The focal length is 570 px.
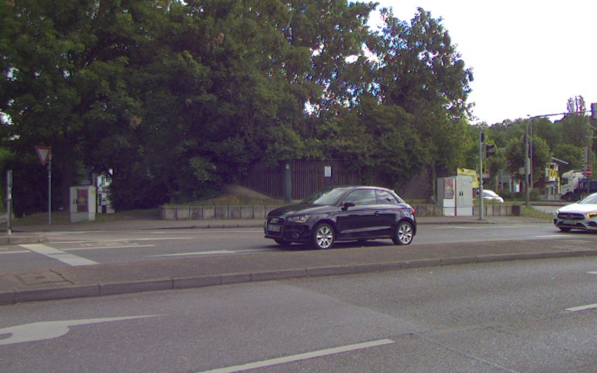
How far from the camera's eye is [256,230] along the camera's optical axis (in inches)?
636

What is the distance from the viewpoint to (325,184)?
2512cm

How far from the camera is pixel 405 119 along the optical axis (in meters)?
27.1

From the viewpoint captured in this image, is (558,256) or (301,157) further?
(301,157)

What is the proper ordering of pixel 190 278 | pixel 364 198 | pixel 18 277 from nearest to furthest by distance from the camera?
pixel 18 277, pixel 190 278, pixel 364 198

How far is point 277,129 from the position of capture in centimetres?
2403

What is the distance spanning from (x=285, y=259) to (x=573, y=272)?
4.70 meters

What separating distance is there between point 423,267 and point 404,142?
54.8 ft

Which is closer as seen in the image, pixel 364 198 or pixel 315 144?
pixel 364 198

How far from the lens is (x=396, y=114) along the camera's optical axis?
26868 mm

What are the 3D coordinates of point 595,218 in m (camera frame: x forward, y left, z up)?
(20.26, -10.06, -1.05)

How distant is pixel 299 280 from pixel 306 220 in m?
4.92

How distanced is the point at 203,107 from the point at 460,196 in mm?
12777

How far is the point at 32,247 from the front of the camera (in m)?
10.9

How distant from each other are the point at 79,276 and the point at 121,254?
9.85 feet

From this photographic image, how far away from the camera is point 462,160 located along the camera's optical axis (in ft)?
108

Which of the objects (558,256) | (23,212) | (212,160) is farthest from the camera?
(23,212)

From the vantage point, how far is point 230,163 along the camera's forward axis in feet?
82.3

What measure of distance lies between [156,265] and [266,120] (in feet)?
57.5

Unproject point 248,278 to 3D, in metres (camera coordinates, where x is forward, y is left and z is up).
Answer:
(8.18, 0.73, -1.28)

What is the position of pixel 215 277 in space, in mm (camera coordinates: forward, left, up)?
(8045, 1185, -1247)

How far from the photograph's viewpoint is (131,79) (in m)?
24.0

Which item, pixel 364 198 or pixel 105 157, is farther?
pixel 105 157
